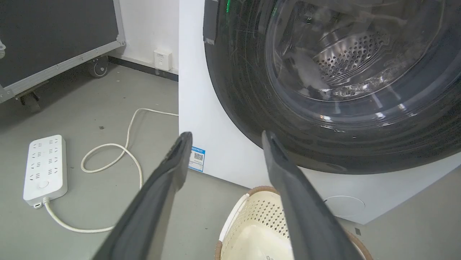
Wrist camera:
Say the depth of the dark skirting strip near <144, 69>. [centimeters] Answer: Depth: 108.1 centimeters.
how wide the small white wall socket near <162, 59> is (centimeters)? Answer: Just about 10.9 centimeters.
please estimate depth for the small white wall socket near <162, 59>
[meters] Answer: 0.975 meters from the camera.
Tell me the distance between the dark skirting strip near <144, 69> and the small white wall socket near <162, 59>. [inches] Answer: Roughly 7.5 inches in a straight line.
